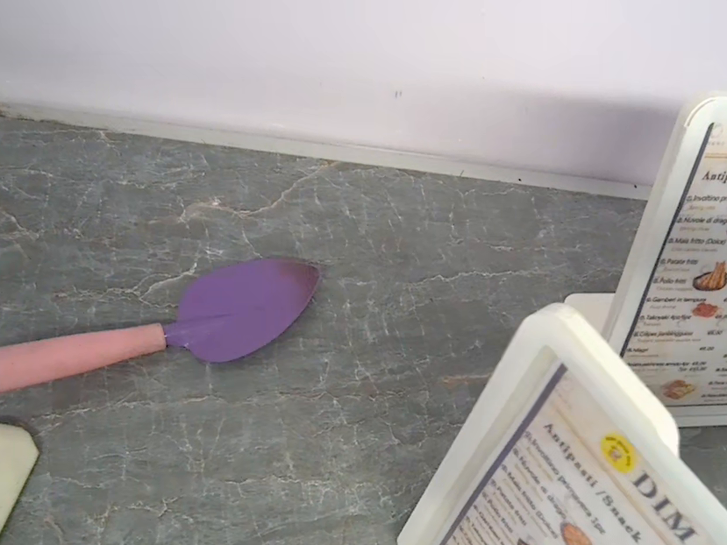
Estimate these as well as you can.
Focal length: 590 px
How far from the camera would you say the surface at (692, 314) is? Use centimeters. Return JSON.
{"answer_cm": 33.8}
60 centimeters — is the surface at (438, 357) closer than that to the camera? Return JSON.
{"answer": true}
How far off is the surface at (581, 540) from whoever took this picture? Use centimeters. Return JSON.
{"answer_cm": 21.9}
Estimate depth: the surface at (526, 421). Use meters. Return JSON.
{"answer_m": 0.234}
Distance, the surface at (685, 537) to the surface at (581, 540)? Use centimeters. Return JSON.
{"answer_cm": 5.0}
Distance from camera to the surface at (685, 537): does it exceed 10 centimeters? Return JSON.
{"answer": true}
